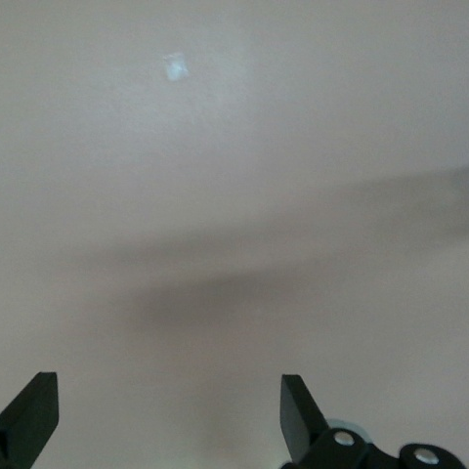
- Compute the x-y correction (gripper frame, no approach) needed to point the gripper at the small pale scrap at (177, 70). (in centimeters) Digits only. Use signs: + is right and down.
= [-1.2, -24.4]
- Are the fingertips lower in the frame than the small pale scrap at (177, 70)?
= yes
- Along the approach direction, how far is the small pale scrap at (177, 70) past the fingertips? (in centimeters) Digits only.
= 33.0
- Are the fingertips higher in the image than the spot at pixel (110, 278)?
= no
